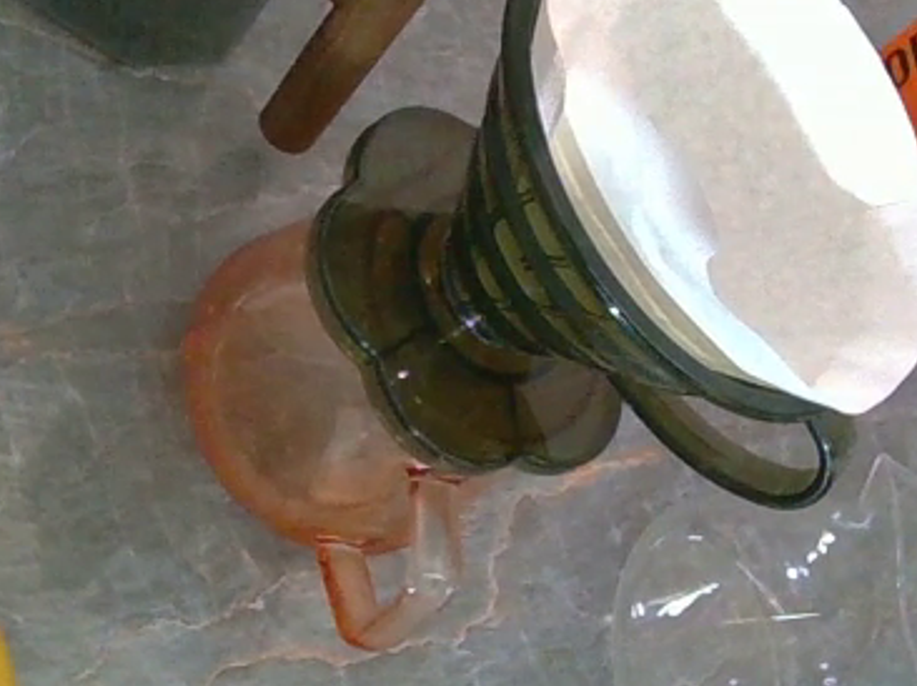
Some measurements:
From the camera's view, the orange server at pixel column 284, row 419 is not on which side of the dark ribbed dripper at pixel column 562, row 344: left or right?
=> right
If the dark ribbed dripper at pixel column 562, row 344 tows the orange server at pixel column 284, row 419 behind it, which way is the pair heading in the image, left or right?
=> right
